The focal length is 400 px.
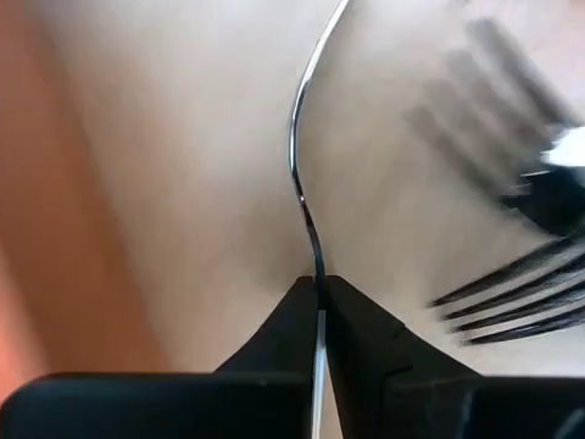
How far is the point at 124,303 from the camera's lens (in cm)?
11.2

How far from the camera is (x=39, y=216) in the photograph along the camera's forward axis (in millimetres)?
88

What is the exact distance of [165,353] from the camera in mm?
125

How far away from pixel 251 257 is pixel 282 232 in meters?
0.01

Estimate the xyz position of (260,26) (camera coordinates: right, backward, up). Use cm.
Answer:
(-0.8, -10.1, 5.0)

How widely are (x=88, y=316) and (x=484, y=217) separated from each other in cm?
10.5

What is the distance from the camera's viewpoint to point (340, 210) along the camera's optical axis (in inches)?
4.34

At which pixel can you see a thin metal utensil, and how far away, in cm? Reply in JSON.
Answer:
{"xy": [294, 145], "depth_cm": 10.7}

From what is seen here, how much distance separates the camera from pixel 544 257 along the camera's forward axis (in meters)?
0.10

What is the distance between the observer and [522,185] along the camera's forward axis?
0.10 metres

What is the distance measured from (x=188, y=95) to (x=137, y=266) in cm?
5.3

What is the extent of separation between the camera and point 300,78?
0.10m

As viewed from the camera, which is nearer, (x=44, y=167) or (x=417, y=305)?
(x=44, y=167)

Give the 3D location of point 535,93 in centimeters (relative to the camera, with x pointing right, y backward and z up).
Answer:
(6.0, -10.0, 3.1)

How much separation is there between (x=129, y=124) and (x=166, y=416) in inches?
3.68

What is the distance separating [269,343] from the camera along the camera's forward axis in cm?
6.7
